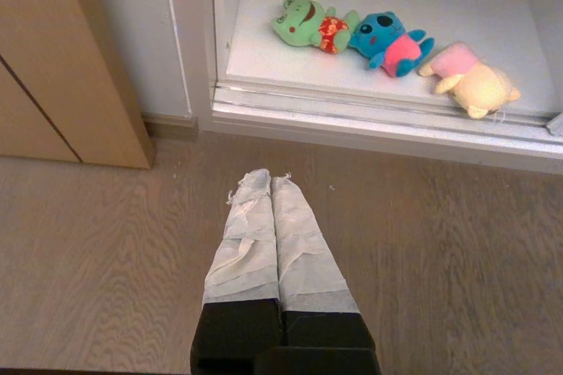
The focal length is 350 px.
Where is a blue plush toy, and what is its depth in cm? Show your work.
Location: (383, 41)
Edges: (357, 25), (420, 62)
Apparent size = √((420 − 357)² + (62 − 25)²) = 73 px
Actual size ≈ 17.1 cm
Distance from the camera = focal length × actual size ÷ apparent size = 350 × 17.1 ÷ 73 = 82.0 cm
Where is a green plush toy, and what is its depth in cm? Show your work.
Location: (306, 26)
Edges: (279, 17), (350, 34)
Apparent size = √((350 − 279)² + (34 − 17)²) = 73 px
Actual size ≈ 17.5 cm
Distance from the camera = focal length × actual size ÷ apparent size = 350 × 17.5 ÷ 73 = 83.9 cm
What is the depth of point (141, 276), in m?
0.73
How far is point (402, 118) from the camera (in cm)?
81.5
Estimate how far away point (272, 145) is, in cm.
87.3
